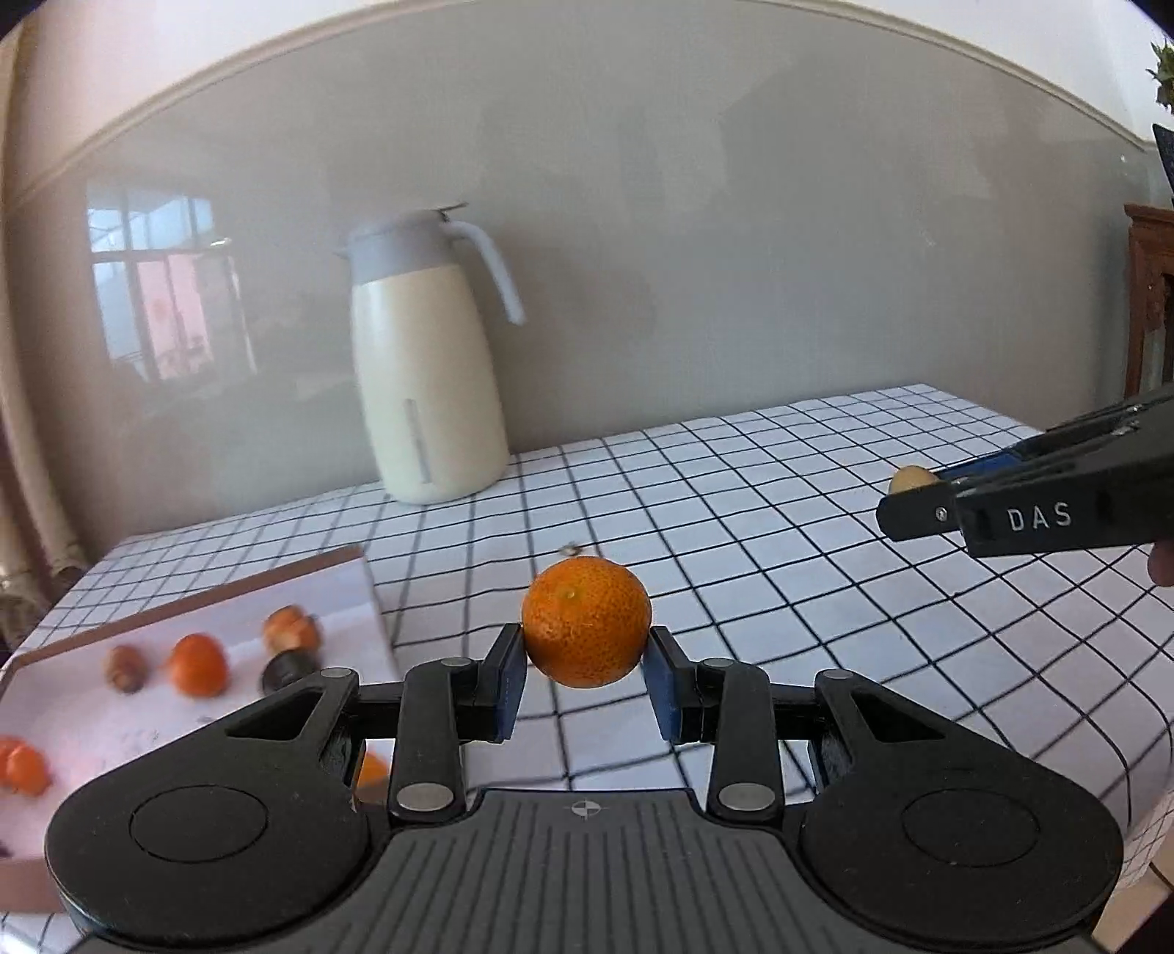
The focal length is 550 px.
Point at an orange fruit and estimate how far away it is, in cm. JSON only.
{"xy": [585, 610], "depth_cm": 14.1}
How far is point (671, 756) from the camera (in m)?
0.220
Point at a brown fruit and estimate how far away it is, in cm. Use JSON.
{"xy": [128, 671], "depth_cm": 26.8}
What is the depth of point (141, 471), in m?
0.547
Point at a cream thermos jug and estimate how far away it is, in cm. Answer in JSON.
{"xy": [430, 398], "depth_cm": 46.8}
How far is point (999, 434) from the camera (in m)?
0.474
